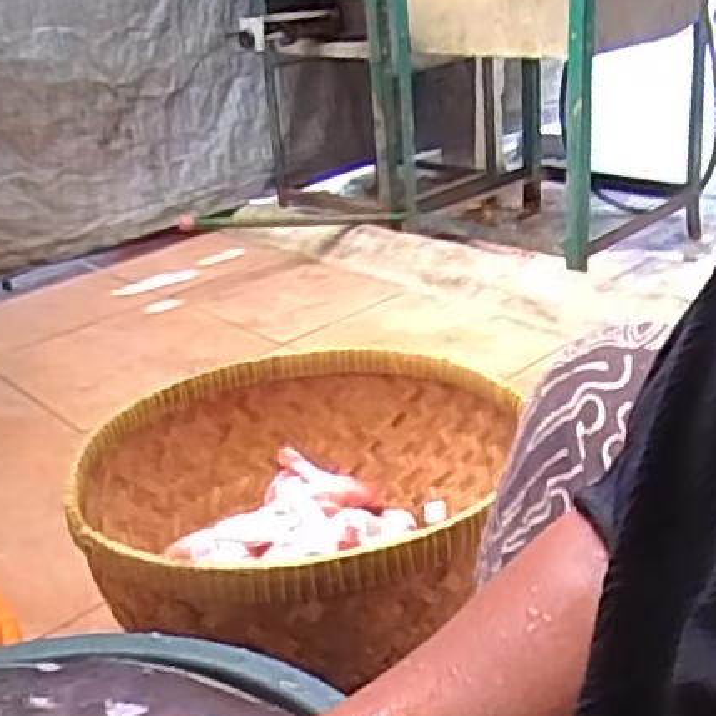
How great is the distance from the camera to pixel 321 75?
2.482 meters

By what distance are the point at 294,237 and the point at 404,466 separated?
3.574 ft

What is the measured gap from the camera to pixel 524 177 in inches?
81.01

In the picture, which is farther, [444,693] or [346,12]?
[346,12]

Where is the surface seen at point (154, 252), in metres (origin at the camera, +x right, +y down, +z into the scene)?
(-0.457, -0.236, 2.169)

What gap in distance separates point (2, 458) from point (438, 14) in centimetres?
106.0

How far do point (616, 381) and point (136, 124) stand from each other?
6.136 ft

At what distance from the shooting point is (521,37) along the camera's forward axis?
1766 millimetres

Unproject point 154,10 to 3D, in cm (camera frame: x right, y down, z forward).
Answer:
(-46.4, -79.1, 219.6)

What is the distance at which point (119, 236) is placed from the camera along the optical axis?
2221mm

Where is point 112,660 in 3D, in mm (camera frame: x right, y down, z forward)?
(-172, 211, 679)

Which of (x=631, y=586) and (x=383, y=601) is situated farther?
(x=383, y=601)

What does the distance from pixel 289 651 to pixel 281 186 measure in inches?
76.58

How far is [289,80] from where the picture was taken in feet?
7.944

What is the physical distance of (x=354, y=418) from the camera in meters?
1.101

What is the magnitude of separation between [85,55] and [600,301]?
4.192 feet

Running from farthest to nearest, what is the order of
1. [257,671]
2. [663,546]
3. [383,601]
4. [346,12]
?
[346,12] > [383,601] > [257,671] > [663,546]

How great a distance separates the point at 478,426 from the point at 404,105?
1265 mm

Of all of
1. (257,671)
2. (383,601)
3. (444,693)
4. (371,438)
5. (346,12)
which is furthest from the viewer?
(346,12)

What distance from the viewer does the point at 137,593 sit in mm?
728

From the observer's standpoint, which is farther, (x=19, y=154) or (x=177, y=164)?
(x=177, y=164)

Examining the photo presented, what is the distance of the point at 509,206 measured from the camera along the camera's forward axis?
213.7 cm

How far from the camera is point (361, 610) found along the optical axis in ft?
2.403
